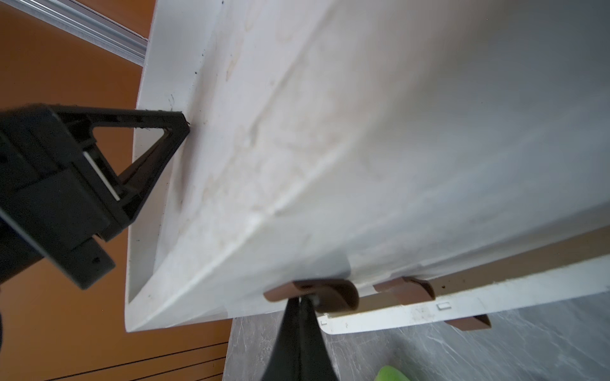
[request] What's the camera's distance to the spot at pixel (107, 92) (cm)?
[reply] Roughly 44.7 centimeters.
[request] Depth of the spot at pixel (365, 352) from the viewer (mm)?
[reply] I'd say 266 millimeters.
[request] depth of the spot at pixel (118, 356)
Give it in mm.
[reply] 451 millimeters, roughly.
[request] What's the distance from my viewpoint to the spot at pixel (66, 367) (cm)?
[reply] It's about 40.4 centimeters away.
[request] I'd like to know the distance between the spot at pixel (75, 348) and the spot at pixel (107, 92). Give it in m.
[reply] approx 0.477 meters
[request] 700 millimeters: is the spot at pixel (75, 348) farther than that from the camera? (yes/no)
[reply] no
